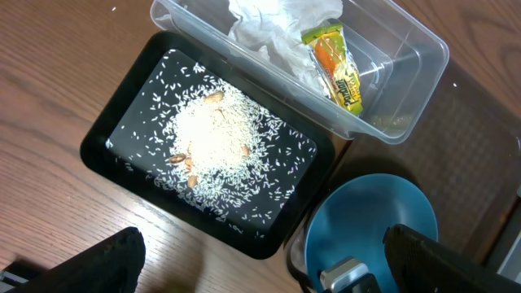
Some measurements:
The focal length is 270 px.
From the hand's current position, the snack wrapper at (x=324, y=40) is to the right.
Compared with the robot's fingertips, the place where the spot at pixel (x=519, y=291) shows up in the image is lower.
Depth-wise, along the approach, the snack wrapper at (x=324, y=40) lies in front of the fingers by 283 millimetres.
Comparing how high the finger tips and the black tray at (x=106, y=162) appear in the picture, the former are lower.
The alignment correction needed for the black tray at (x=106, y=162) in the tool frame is 197 millimetres to the left and 92 millimetres down.
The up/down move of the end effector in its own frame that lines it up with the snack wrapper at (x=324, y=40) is 47 millimetres up.
